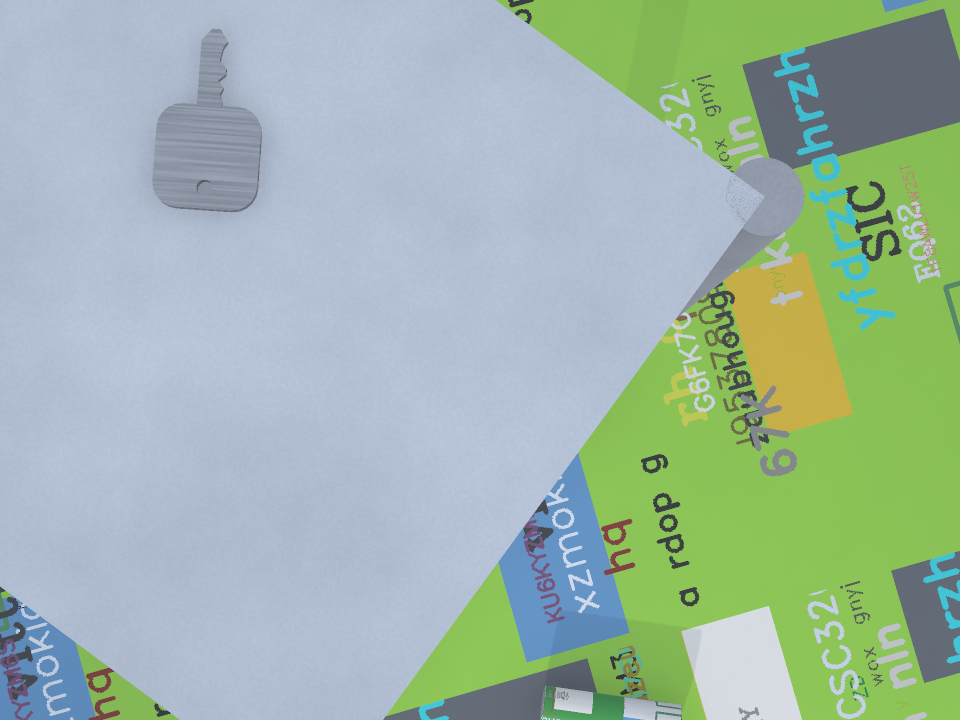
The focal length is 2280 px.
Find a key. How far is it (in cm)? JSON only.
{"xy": [208, 144], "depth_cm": 57.1}
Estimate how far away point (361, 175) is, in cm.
57.5
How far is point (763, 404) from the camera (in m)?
1.183
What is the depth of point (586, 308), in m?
0.574
